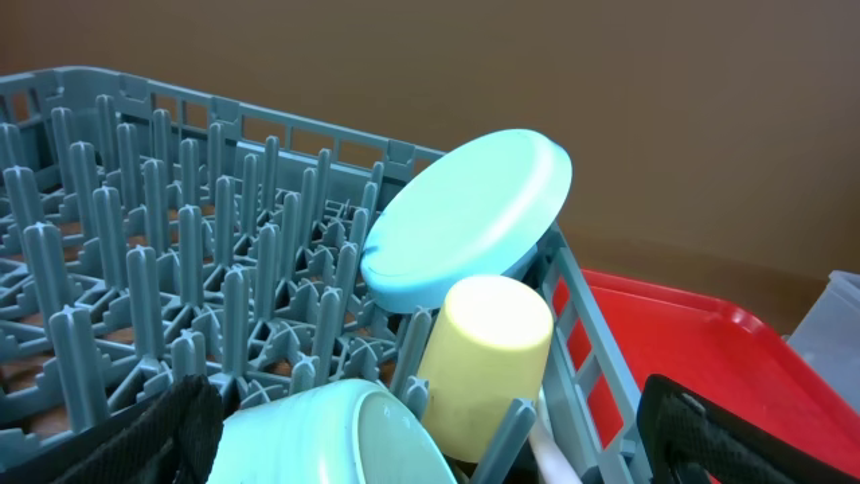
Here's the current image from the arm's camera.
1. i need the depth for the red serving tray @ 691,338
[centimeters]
~46.1 cm
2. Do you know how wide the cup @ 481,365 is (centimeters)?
~6.4 cm
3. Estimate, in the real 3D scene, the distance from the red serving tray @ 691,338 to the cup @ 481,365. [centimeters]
~35.0 cm
